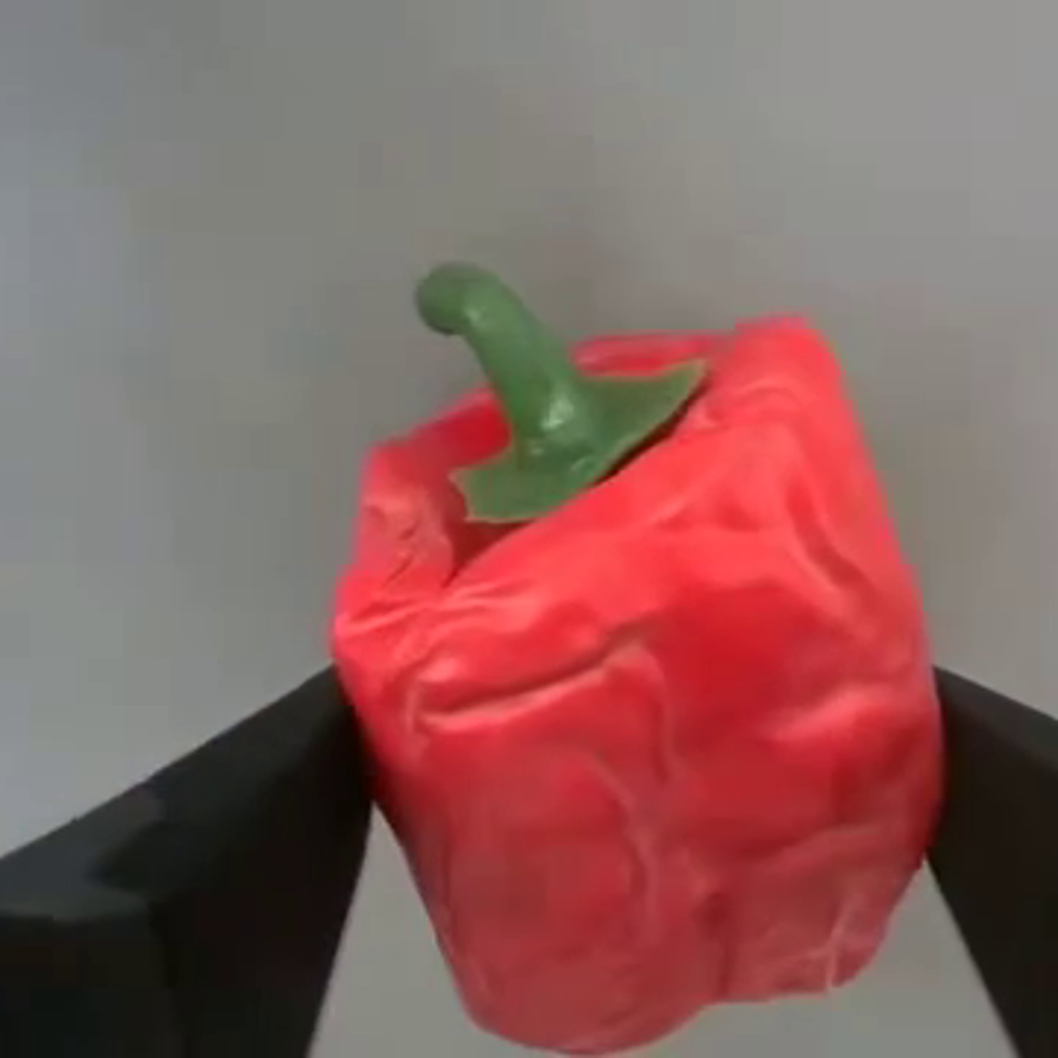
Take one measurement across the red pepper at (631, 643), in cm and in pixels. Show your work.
Real size ~ 7.1 cm
Edges: (533, 317), (739, 1001)
Size in pixels = sqrt((739 - 533)**2 + (1001 - 317)**2) = 714 px
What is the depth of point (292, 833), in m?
0.078
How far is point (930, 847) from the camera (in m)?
0.096
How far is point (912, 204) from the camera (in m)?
0.126
